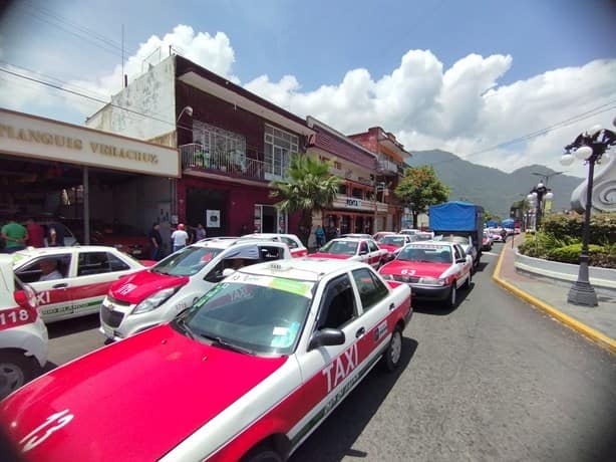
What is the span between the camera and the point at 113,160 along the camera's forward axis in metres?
10.1

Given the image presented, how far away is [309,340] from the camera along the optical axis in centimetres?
234

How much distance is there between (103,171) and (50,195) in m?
7.31

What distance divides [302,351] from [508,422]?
2.40m

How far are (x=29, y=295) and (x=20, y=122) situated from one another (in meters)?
7.93

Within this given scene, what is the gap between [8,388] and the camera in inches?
116

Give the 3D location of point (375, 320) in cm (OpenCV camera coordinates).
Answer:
(78, 103, 334)

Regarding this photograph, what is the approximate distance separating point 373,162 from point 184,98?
21.4m

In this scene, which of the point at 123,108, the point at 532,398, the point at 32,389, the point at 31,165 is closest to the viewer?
the point at 32,389

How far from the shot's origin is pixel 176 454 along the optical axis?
142 centimetres

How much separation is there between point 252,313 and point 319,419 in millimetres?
1028

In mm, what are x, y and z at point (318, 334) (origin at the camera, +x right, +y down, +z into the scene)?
(85, 838, 2342)

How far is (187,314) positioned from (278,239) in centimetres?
636

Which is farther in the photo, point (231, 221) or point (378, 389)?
point (231, 221)

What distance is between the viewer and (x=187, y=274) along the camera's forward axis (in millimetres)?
4906

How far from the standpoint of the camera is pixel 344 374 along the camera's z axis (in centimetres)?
267

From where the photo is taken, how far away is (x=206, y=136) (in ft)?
46.7

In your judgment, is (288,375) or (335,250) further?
(335,250)

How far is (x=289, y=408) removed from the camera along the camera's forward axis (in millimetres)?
2002

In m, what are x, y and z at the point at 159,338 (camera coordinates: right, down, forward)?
(-1.30, 0.94, 2.53)

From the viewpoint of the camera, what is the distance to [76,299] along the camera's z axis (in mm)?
5055

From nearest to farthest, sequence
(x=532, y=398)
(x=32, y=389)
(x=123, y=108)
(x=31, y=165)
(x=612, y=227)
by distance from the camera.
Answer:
(x=32, y=389), (x=532, y=398), (x=612, y=227), (x=31, y=165), (x=123, y=108)

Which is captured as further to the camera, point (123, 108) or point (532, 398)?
point (123, 108)
